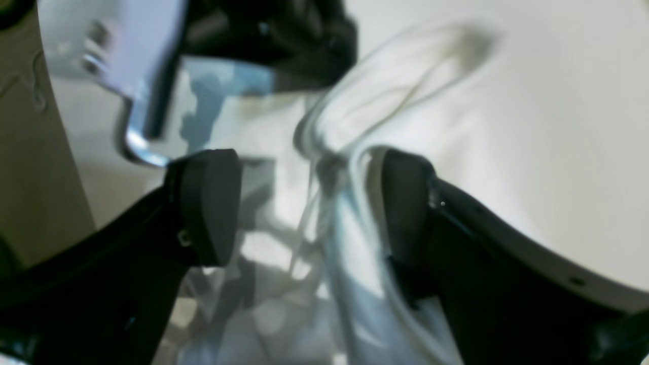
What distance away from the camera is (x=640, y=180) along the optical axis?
14.5cm

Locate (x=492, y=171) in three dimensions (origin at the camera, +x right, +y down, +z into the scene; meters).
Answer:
(0.088, -0.006, 0.145)

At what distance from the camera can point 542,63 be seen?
14.4 centimetres

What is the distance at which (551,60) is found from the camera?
0.144m

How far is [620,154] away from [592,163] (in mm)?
15

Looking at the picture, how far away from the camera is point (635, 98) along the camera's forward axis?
5.60 inches

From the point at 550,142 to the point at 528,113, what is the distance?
0.063ft

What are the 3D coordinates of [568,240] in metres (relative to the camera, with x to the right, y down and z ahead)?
(0.131, 0.031, 0.148)

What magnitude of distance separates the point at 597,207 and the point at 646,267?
0.043 m

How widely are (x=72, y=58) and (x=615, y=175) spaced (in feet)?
1.008

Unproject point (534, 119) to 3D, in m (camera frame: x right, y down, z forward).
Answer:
(0.111, -0.034, 0.146)

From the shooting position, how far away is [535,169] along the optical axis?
0.482 feet

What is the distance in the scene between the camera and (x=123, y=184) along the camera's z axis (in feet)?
0.518

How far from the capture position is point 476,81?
0.147 meters

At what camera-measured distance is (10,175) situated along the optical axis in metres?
0.899

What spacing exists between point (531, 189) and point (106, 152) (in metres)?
0.236

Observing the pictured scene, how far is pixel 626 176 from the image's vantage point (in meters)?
0.145
